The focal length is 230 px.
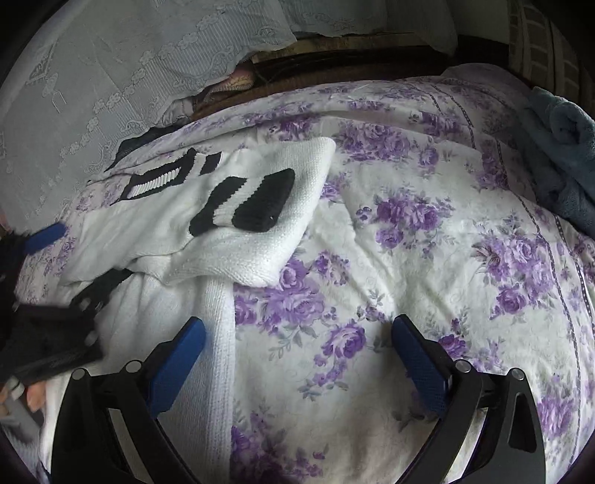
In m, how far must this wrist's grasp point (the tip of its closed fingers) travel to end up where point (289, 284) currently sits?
0.022

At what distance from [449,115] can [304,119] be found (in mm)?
156

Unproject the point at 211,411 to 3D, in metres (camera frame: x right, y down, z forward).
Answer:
(-0.040, 0.071, 0.080)

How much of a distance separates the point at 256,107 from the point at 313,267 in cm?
26.6

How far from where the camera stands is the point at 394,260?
0.114 meters

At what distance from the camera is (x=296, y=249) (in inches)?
5.32

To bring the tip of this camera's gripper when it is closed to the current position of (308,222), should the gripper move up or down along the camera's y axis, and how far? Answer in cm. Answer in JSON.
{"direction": "up", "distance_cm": 5.6}

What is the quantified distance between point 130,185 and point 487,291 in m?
0.425

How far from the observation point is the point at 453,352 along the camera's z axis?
0.252ft

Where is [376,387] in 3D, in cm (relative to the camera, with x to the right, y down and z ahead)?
(3.2, 5.6, 8.0)

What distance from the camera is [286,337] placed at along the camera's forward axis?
0.104 metres

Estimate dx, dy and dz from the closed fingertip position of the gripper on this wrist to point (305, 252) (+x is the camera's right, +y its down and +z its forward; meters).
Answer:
(0.002, -0.037, 0.003)

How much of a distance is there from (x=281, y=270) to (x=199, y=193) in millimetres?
118

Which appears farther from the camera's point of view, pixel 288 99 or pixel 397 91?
pixel 288 99

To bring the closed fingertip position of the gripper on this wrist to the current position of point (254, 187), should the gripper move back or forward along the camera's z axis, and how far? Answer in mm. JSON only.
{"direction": "forward", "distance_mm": 28}

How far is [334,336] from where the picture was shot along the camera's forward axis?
9.9 centimetres

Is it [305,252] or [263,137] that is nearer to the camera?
[305,252]

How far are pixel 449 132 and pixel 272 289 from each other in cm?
20.4

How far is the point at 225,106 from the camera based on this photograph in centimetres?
43.0

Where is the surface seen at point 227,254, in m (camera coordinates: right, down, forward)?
(-0.040, 0.001, 0.124)

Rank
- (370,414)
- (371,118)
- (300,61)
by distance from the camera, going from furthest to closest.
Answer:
(300,61)
(371,118)
(370,414)

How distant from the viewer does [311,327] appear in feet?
0.345

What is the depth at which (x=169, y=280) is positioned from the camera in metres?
0.133

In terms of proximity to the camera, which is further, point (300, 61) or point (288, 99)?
point (300, 61)

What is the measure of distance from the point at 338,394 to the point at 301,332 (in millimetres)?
35

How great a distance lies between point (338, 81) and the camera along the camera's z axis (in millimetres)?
404

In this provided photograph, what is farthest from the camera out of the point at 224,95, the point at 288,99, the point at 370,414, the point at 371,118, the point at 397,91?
the point at 224,95
